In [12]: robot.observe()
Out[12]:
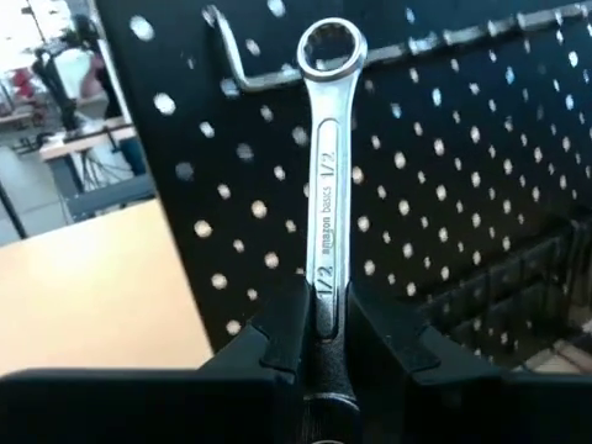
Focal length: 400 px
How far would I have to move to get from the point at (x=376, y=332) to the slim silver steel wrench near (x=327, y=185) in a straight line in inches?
1.8
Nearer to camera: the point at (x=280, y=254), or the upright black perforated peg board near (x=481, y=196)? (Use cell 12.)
point at (x=280, y=254)
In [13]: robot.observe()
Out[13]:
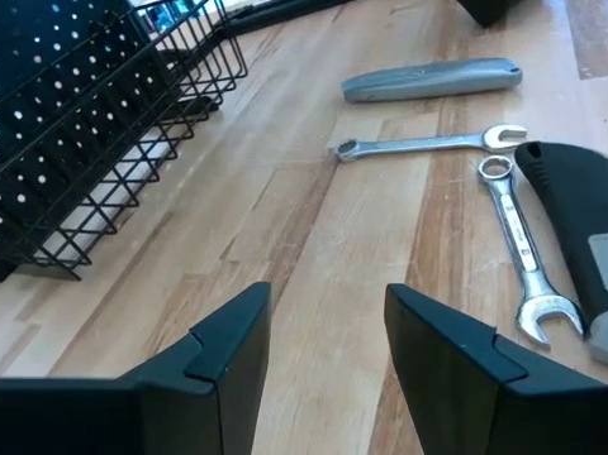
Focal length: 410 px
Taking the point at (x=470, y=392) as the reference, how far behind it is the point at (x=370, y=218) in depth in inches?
7.6
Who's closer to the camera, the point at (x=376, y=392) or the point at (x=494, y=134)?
point at (x=376, y=392)
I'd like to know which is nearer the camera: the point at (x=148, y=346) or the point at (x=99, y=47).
point at (x=148, y=346)
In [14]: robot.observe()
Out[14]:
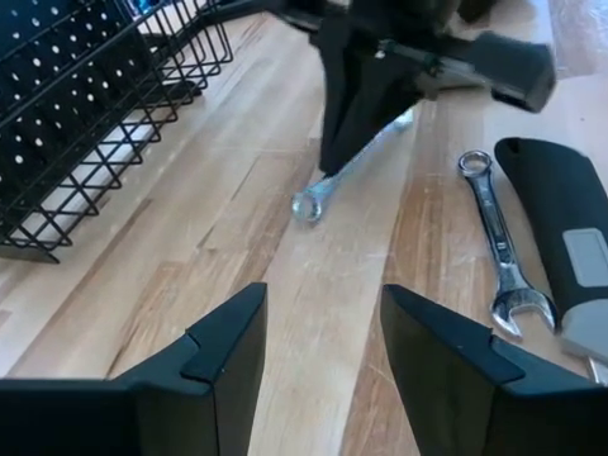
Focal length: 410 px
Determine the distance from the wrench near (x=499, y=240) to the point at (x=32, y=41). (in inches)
16.3
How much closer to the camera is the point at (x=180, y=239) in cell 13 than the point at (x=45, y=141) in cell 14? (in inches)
1.9
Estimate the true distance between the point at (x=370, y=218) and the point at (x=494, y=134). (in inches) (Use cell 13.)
4.0
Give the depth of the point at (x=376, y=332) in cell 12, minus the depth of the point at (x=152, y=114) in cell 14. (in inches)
-15.5
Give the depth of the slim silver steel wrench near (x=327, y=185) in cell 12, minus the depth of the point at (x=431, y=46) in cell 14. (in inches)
-4.0
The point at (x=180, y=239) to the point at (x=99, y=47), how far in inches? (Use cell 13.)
9.7
